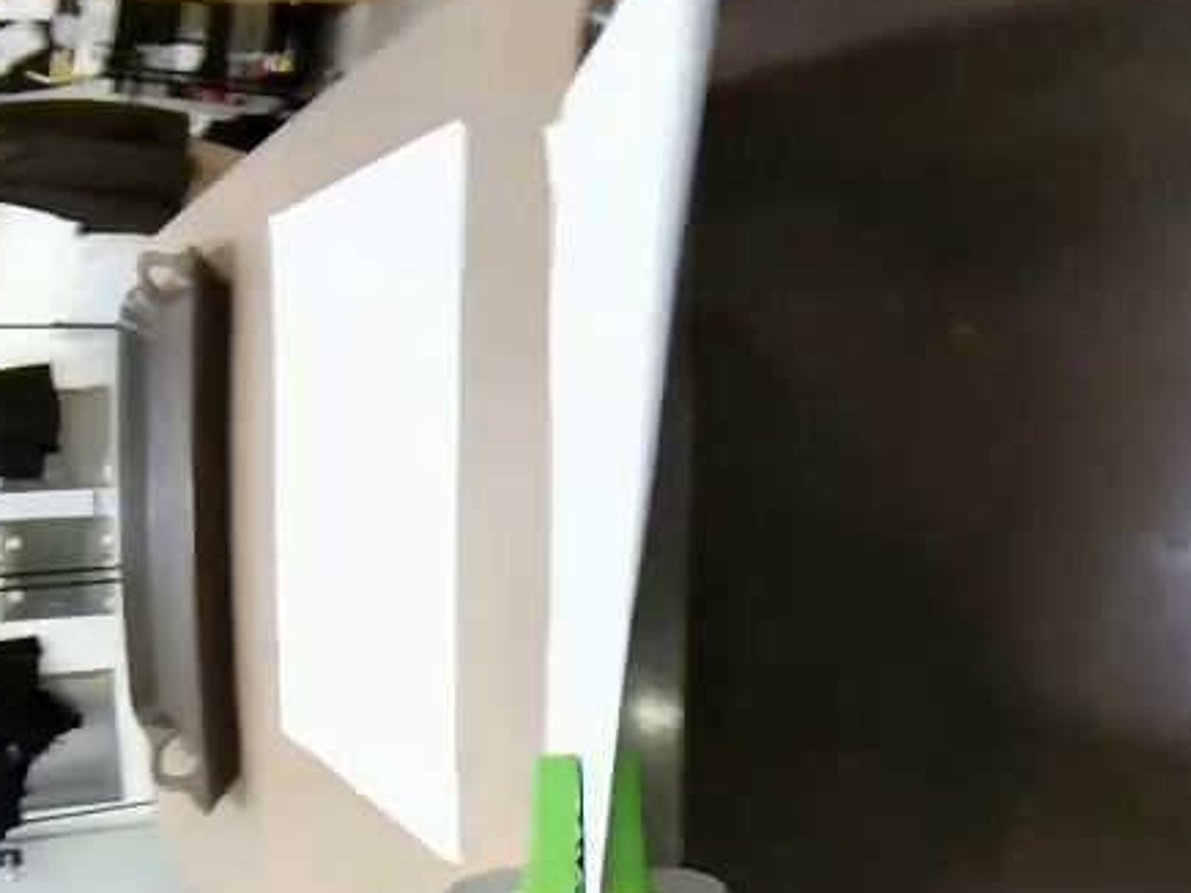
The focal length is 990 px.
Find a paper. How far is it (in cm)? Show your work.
Location: (370, 253)
Edge pixels: (368, 168), (368, 798)
Size in the image = 798 - 168 = 630 px
Physical size: about 30.0 cm
Distance = focal length * physical size / size in the image = 990 * 30.0 / 630 = 47.1 cm
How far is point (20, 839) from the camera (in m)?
3.931
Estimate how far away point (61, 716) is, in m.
4.004
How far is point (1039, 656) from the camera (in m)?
0.179
